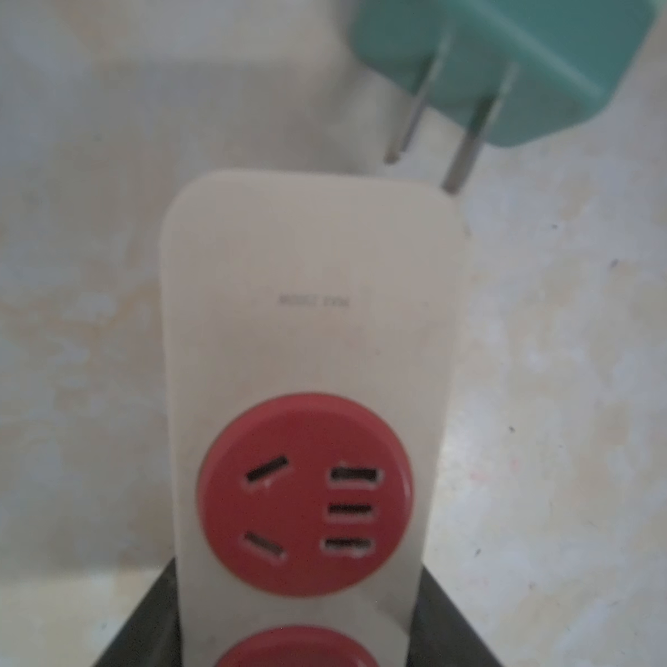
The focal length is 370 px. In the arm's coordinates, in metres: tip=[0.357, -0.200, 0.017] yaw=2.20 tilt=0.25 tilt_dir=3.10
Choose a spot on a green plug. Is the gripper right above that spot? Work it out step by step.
Green plug: at (519, 68)
Where the gripper would land: (277, 548)
Gap right in the image ≈ 0.037 m
Gap up in the image ≈ 0.098 m
Image right, in the arm's axes = (cos(yaw), sin(yaw)) = (cos(2.20), sin(2.20)) = (-0.589, 0.808)
Image up, in the arm's axes = (-sin(yaw), cos(yaw)) = (-0.808, -0.589)
Move = gap right · image right + gap up · image up = 0.037 · (-0.589, 0.808) + 0.098 · (-0.808, -0.589) = (-0.101, -0.028) m
New position = tip + move = (0.357, -0.200) + (-0.101, -0.028) = (0.256, -0.228) m
Length of the move = √((-0.101)² + (-0.028)²) = 0.105 m
Lined up (within 0.02 m)? 0.105 ≥ 0.02, so no
